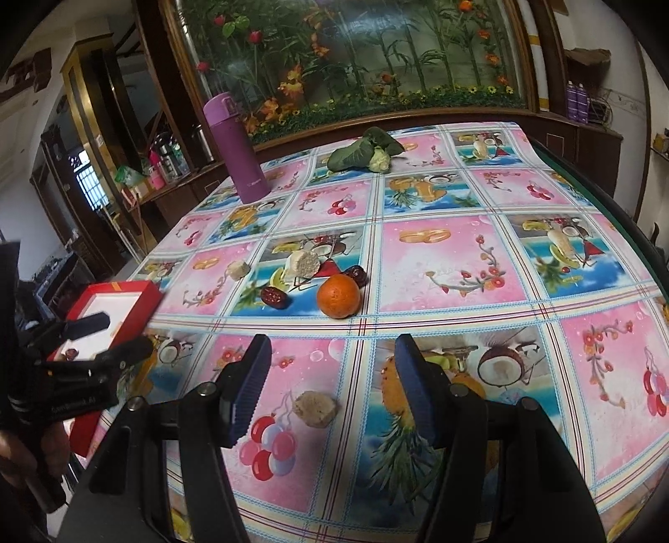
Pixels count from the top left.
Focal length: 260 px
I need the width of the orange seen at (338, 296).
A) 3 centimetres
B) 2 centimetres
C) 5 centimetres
A
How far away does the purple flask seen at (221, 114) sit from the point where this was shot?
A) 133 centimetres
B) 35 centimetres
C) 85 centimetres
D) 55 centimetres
B
